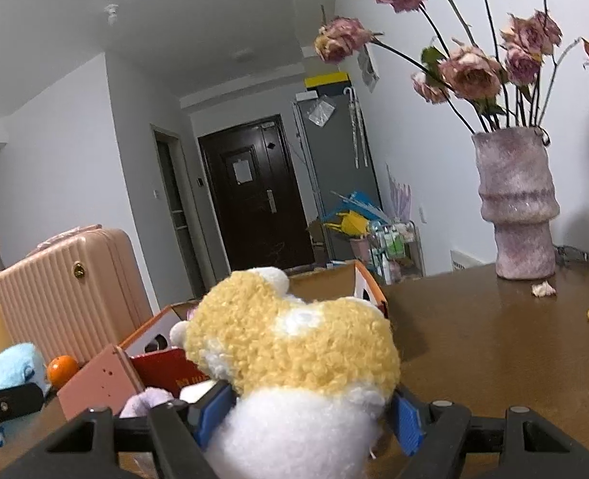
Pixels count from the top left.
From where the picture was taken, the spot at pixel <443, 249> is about 163 cm away.
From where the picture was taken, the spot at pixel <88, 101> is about 263 cm away.
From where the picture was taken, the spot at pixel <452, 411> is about 8 cm away.
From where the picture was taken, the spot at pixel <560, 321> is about 33 cm away.
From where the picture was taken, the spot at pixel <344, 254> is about 311 cm away.
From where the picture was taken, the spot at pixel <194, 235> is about 418 cm away.
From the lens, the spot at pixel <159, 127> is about 371 cm away.
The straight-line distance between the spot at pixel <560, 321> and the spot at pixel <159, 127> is 408 cm.
